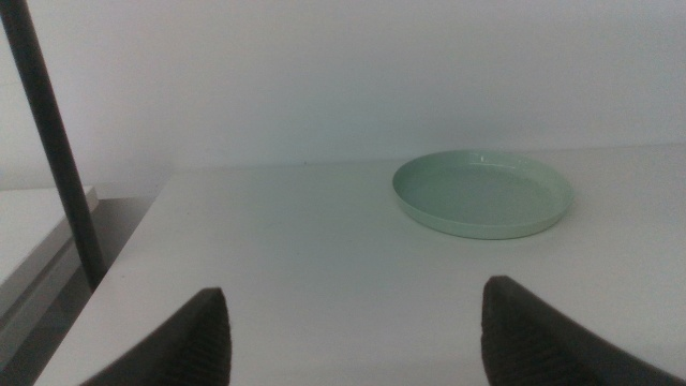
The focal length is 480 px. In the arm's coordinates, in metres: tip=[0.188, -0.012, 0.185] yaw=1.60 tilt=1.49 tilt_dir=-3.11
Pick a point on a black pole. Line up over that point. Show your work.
Black pole: at (54, 140)
Spot straight below the gripper: below the picture
Gap right in the picture ≈ -0.227 m
Gap up in the picture ≈ 0.264 m
Picture right, in the arm's axes = (cos(yaw), sin(yaw)) = (cos(1.60), sin(1.60)) = (-0.029, 1.000)
Picture up, in the arm's axes = (-sin(yaw), cos(yaw)) = (-1.000, -0.029)
Move = gap right * picture right + gap up * picture up = -0.227 * (-0.029, 1.000) + 0.264 * (-1.000, -0.029) = (-0.257, -0.235) m
Target = tip + move = (0.188, -0.012) + (-0.257, -0.235) = (-0.069, -0.247) m
Distance to move = sqrt((-0.257)^2 + (-0.235)^2) = 0.348 m
Lined up before moving (within 0.02 m)? 0.348 >= 0.02, so no
